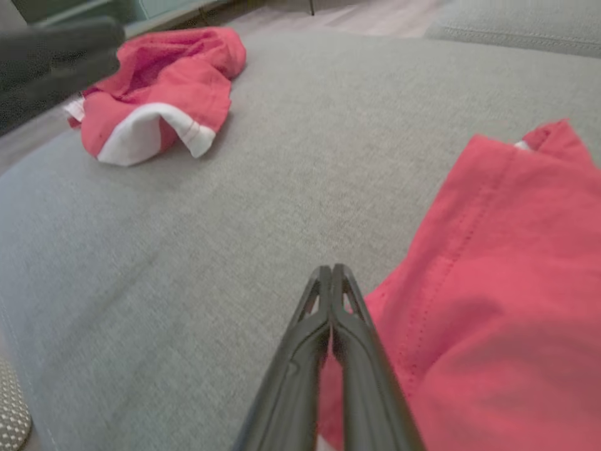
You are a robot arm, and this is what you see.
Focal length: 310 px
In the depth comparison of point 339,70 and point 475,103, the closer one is point 475,103.
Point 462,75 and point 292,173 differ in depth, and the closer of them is point 292,173.
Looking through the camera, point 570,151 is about 11 centimeters away.
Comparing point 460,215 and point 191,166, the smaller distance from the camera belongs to point 460,215.
